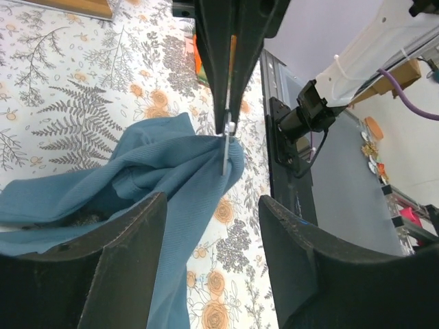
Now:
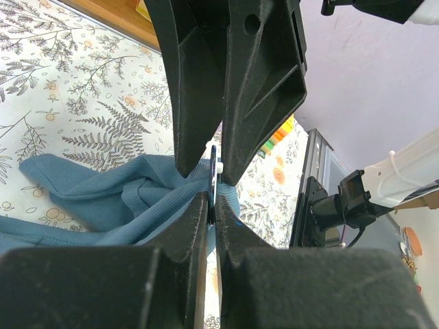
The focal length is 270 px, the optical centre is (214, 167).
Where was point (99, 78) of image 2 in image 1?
[39, 62]
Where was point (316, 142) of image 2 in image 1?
[268, 62]
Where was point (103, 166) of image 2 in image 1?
[81, 147]
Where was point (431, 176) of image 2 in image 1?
[372, 68]
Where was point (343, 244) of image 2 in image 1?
[313, 149]
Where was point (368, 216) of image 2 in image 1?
[328, 118]
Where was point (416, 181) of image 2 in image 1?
[361, 77]
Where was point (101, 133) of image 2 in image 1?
[66, 117]
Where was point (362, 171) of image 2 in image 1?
[314, 81]
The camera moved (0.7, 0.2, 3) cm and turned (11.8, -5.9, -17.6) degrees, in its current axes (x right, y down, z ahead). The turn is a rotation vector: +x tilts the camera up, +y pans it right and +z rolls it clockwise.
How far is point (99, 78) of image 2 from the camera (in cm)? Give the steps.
Same point in image 1: (39, 62)
Lens distortion: small
Without the rotation = (39, 62) rotated by (-11.8, 5.9, 17.6) degrees = (113, 87)
Disparity in x = 113 - 99 = 14 px
Pixels from centre = 113 - 214 = -101 px
Depth = (focal length * move right - pixels from centre * move ahead) / disparity = (270 * 0.7 - (-101) * 3) / 14 = (189 - (-303)) / 14 = 492 / 14 = 35.1 cm
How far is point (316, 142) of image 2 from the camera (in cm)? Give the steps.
Same point in image 1: (268, 62)
Lens distortion: small
Without the rotation = (268, 62) rotated by (-11.8, 5.9, 17.6) degrees = (314, 144)
Disparity in x = 314 - 316 = -2 px, too small to triangulate
Depth by eye ~ 74.0 cm
